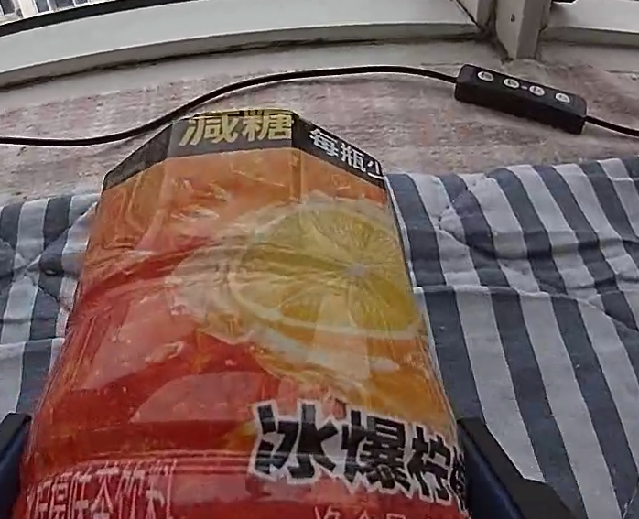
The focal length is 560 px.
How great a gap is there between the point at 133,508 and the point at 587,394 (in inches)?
5.53

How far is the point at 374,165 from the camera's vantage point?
0.421 ft

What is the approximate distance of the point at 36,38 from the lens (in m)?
0.305

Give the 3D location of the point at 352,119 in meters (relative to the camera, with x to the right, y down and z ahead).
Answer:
(0.017, -0.066, 0.262)

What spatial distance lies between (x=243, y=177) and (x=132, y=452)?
0.057m

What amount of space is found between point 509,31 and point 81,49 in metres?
0.250

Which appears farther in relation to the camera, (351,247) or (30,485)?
(351,247)

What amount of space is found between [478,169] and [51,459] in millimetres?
208

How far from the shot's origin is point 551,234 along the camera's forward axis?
0.195 metres

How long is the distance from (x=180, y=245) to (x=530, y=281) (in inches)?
5.17

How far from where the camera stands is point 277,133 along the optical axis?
0.116m

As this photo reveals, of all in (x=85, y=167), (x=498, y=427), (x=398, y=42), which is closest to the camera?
(x=498, y=427)

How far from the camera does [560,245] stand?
7.56 inches

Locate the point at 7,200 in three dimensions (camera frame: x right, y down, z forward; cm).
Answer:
(-13.5, -2.7, 21.9)

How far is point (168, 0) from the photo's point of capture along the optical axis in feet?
1.032

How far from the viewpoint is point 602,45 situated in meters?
0.314

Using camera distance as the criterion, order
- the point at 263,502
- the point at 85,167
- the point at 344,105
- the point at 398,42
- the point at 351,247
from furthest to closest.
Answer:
the point at 398,42 > the point at 344,105 > the point at 85,167 > the point at 351,247 > the point at 263,502

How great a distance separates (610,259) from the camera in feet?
0.621

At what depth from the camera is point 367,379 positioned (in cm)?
8.3

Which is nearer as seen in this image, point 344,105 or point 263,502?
point 263,502

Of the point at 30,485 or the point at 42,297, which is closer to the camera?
the point at 30,485

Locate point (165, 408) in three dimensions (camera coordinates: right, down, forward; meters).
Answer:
(-0.021, 0.020, 0.073)
